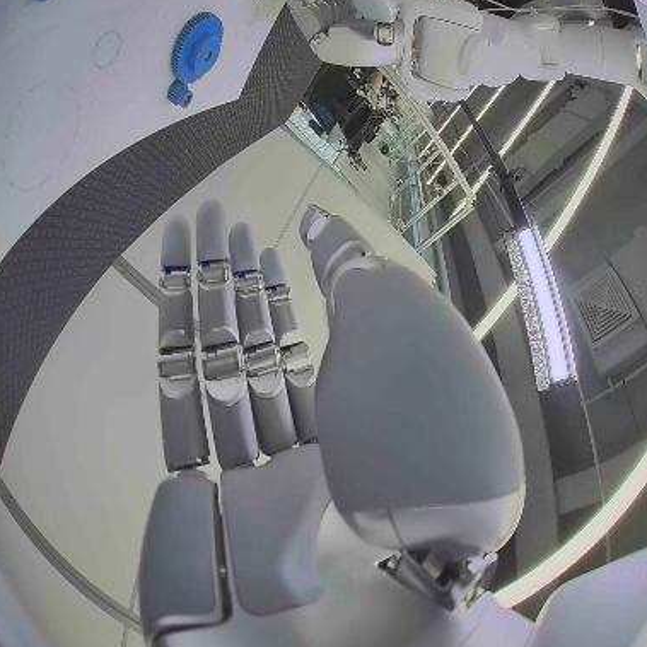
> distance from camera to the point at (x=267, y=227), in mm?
About 1315 mm.
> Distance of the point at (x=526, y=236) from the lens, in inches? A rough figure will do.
About 19 in.
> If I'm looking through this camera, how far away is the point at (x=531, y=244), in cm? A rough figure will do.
About 48 cm.
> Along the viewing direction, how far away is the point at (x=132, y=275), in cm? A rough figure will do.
About 82 cm.
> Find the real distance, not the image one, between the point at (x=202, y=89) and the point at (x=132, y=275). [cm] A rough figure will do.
About 93 cm.
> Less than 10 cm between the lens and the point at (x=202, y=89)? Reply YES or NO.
NO.
